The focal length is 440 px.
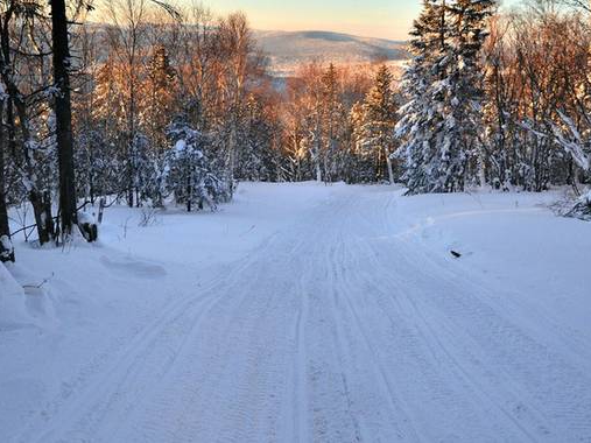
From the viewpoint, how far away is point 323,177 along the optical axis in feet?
175

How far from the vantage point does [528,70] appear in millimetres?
23047

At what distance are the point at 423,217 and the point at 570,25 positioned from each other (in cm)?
1407

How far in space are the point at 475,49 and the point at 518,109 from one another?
8.08m

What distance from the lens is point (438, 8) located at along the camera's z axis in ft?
80.9

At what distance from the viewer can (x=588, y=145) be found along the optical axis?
13074 mm

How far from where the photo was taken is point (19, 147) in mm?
10655

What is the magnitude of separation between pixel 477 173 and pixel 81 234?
3150 cm

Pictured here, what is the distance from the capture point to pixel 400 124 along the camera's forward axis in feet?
88.8

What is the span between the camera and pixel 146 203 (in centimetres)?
2327

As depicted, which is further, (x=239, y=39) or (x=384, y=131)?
(x=384, y=131)

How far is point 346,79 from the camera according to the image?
179 ft

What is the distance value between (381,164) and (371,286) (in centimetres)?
4635

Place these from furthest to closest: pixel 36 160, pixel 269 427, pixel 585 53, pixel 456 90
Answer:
pixel 456 90 → pixel 585 53 → pixel 36 160 → pixel 269 427

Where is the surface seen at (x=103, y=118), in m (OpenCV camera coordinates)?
(-12.15, -6.52, 27.89)

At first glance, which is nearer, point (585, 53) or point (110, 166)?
point (585, 53)

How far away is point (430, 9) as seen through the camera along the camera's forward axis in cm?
2567

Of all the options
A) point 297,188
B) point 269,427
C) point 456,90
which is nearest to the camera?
point 269,427

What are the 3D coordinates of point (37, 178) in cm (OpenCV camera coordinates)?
(-619, -102, 1061)

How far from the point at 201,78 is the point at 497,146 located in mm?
19183

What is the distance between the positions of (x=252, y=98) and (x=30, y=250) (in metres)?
38.0

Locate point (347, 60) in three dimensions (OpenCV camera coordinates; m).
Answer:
(7.21, -22.20, 60.76)
